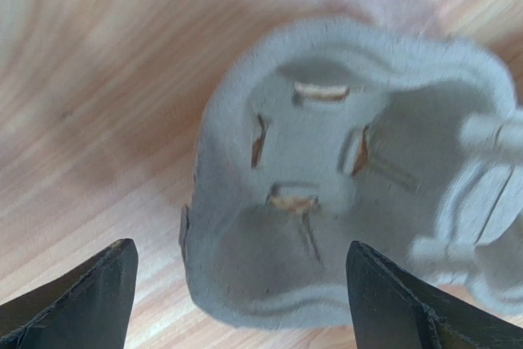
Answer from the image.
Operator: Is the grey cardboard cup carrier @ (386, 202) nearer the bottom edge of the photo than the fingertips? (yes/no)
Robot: No.
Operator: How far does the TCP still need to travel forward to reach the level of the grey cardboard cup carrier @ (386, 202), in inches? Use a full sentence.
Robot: Along the tool axis, the grey cardboard cup carrier @ (386, 202) sits beyond the tool tip by 1.2 inches.
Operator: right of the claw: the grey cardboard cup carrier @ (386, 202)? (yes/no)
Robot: yes
